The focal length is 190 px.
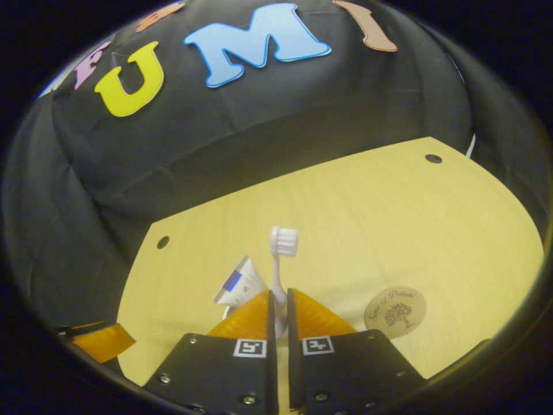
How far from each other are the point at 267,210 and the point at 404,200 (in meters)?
0.319

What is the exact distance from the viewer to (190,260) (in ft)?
1.345

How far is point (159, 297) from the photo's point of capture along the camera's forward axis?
0.346 m

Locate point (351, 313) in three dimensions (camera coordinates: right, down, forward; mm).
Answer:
(104, 160, 205)

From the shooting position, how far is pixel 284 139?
0.533m

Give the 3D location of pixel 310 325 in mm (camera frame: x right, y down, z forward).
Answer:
(19, 72, 84)

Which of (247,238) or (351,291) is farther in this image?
(247,238)

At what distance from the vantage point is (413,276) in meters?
0.209

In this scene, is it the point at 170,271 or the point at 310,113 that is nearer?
the point at 170,271

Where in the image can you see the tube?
(239, 282)

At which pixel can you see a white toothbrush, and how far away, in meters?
[282,245], 0.121 meters

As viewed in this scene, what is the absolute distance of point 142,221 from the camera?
0.707 meters

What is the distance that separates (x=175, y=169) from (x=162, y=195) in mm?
146

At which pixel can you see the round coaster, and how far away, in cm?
[395,311], 18.1 cm

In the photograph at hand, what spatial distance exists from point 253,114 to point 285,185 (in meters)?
0.252

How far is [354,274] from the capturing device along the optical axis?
0.840ft

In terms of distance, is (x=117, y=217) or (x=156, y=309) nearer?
(x=156, y=309)

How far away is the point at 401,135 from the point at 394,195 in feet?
1.171

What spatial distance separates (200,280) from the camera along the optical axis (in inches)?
13.92

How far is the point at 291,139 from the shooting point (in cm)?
53.4
